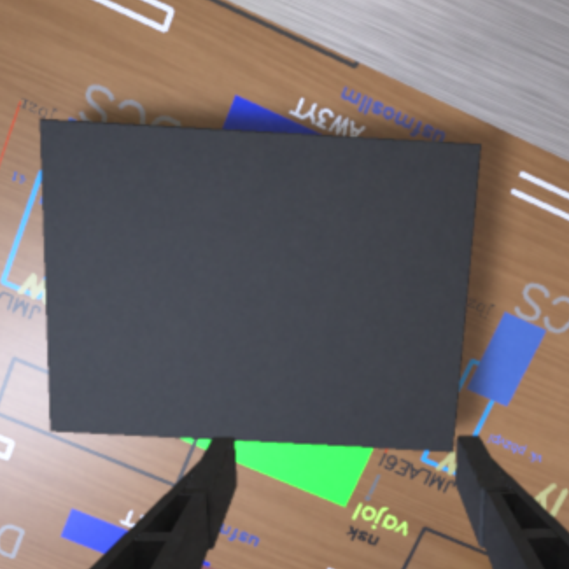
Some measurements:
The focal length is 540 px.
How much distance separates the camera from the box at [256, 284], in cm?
23 cm from the camera.

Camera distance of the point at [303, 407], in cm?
Roughly 23 cm from the viewpoint.

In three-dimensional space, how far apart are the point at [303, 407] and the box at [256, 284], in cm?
The distance is about 6 cm.

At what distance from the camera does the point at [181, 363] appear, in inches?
I'd estimate 9 in.

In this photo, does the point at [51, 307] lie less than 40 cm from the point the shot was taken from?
yep

